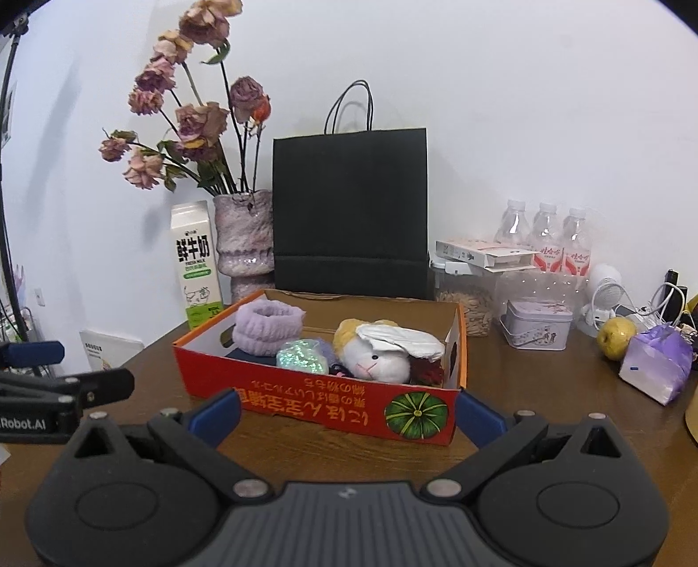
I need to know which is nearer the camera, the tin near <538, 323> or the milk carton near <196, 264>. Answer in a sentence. The nearer to the camera, of the tin near <538, 323> and the milk carton near <196, 264>, is the tin.
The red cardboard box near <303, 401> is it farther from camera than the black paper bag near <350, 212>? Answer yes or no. no
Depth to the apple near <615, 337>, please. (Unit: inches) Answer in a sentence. From where the picture was taken, the apple near <615, 337> is about 15 inches away.
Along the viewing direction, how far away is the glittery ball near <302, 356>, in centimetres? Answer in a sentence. The estimated depth of the glittery ball near <302, 356> from the camera is 35 centimetres.
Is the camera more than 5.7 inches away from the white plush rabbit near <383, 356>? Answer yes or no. yes
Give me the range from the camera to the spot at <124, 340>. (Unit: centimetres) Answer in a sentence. The spot at <124, 340> lies at roughly 88 centimetres from the camera.
